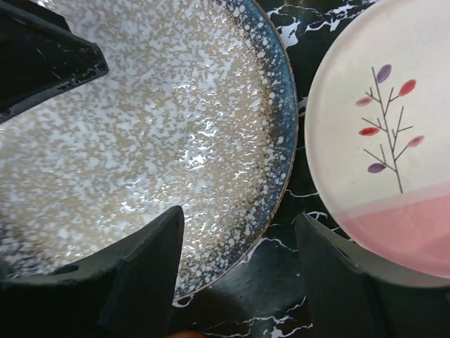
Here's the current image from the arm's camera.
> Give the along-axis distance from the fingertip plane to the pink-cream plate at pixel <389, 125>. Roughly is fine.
8 centimeters along the approach axis.
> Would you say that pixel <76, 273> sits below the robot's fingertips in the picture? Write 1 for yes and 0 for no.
1.
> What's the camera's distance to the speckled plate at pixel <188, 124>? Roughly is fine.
About 22 centimeters from the camera.
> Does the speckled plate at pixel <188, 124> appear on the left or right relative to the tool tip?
From what I can see, left.
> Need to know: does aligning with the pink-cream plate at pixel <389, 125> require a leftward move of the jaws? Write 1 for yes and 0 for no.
0
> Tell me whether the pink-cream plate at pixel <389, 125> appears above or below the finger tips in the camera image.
In the camera image, the pink-cream plate at pixel <389, 125> is above the finger tips.
